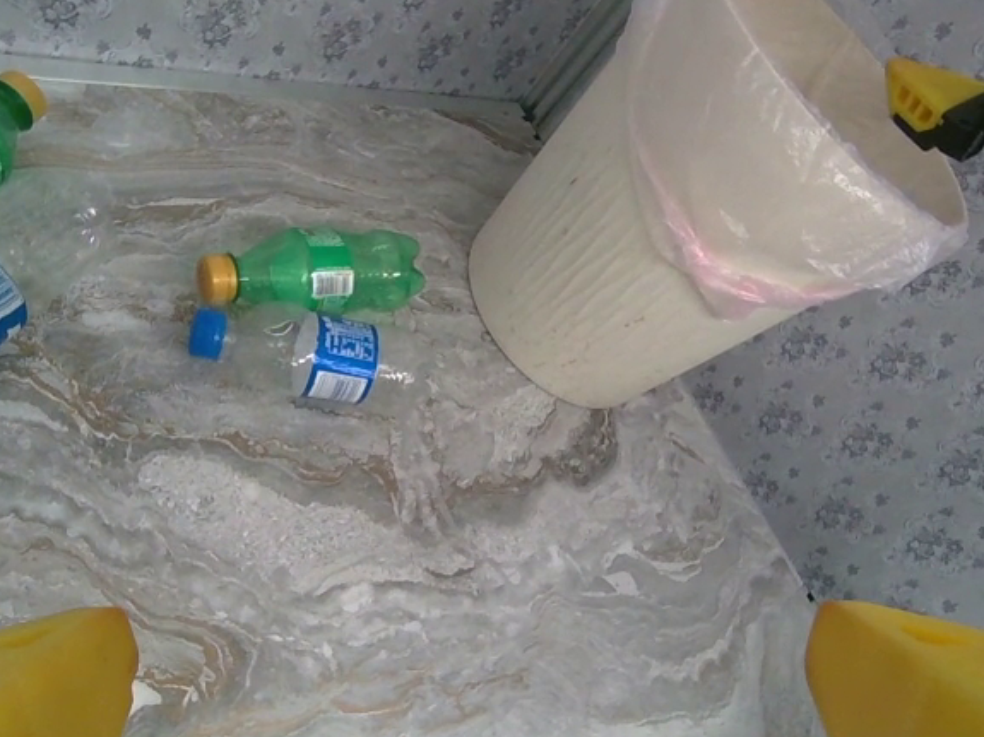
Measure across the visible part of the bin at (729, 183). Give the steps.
Physical span ≈ 23.1 cm
Opposite edges: (626, 31), (754, 333)
Apparent span = √((754 - 626)² + (333 - 31)²) = 328 px
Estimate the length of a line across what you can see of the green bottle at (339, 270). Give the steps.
Physical span ≈ 15.6 cm
Opposite edges: (197, 270), (418, 270)
Apparent span = 418 - 197 = 221 px
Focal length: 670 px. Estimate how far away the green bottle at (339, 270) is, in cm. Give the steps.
Depth = focal length · physical span / apparent span = 670 · 15.6 / 221 = 47.3 cm
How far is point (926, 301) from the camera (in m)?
0.613
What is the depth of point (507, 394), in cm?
57.1
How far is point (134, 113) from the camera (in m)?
0.495
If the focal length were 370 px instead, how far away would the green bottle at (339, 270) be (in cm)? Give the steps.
Depth = focal length · physical span / apparent span = 370 · 15.6 / 221 = 26.1 cm
